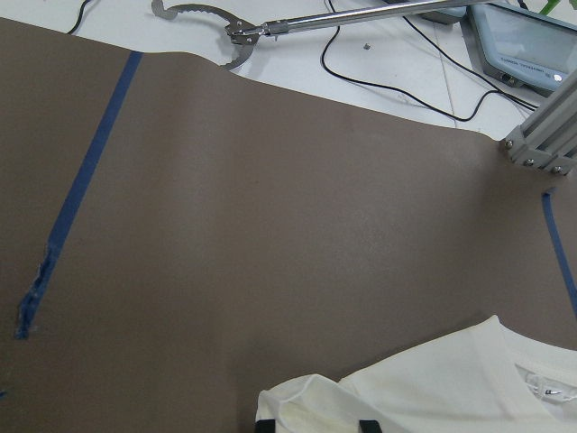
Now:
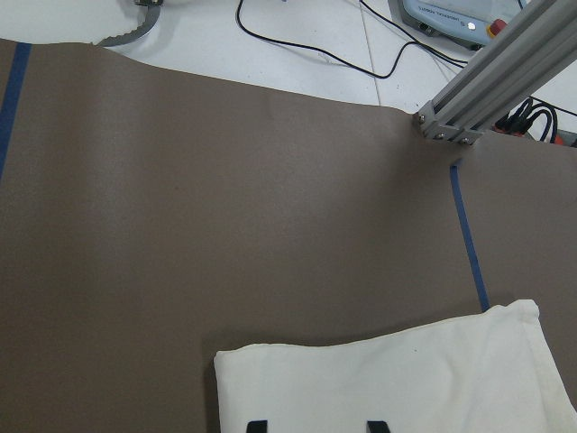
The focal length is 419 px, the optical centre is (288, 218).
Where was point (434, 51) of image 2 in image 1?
[517, 100]
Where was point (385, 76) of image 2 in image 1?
[465, 119]
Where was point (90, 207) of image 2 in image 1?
[175, 189]
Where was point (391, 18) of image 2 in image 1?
[472, 68]
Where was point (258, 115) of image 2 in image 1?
[340, 127]
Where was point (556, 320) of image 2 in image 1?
out of view
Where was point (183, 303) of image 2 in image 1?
[253, 288]
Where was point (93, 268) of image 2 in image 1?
[171, 242]
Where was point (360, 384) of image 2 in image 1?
[440, 406]
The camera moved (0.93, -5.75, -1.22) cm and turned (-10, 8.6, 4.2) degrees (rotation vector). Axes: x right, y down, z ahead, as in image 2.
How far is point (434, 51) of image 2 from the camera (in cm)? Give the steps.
Same point in image 1: (517, 100)
Lens distortion: small
Without the rotation = (517, 100) rotated by (10, -8.6, -4.2) degrees = (442, 13)
Disparity in y = 13 − 51 = -38 px
Pixels from centre = 13 − 218 = -205 px
Depth = (focal length × move down − pixels from centre × move ahead) / disparity = (419 × (-5.75) − (-205) × (-1.22)) / (-38) = (-2409.25 − 250.1) / (-38) = -2659.35 / (-38) = 70.0 cm
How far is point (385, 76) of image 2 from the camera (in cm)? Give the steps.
Same point in image 1: (465, 119)
Lens distortion: small
Without the rotation = (465, 119) rotated by (10, -8.6, -4.2) degrees = (393, 34)
Disparity in y = 34 − 76 = -42 px
Pixels from centre = 34 − 218 = -184 px
Depth = (focal length × move down − pixels from centre × move ahead) / disparity = (419 × (-5.75) − (-184) × (-1.22)) / (-42) = (-2409.25 − 224.48) / (-42) = -2633.73 / (-42) = 62.7 cm
